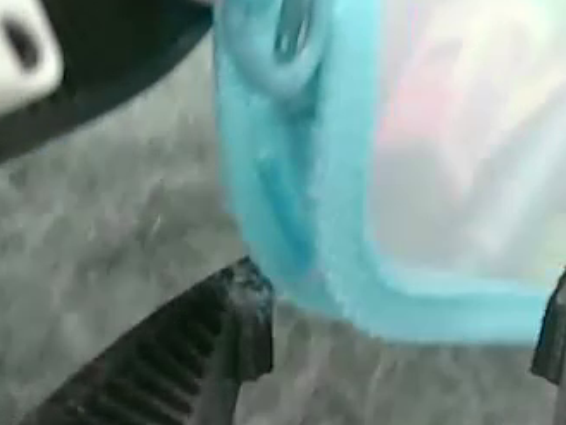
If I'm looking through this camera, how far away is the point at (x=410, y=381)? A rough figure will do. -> I'd say 0.23 m.
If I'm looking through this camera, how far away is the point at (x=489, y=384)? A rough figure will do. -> I'd say 0.23 m.
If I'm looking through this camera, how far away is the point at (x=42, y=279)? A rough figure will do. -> I'd say 0.21 m.
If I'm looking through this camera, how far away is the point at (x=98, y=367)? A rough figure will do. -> I'd say 0.11 m.
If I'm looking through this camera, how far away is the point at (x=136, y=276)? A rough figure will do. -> I'd say 0.21 m.
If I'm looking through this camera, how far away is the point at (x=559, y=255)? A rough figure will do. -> I'd say 0.23 m.
